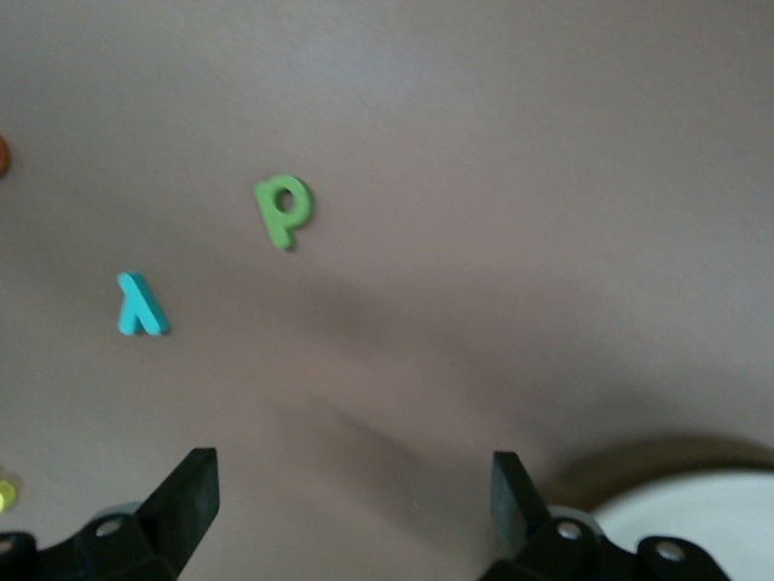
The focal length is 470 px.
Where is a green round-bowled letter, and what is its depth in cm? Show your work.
Pixel: (281, 220)
Edge pixels: (264, 218), (312, 202)
Span in the image = sqrt((312 - 264)^2 + (218 - 202)^2) = 51 px
Real span ≈ 2.5 cm
Distance = focal length * real span / span in the image = 470 * 2.5 / 51 = 23.0 cm
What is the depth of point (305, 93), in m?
0.22
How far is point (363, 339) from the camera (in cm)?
23.8
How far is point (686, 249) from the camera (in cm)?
20.9
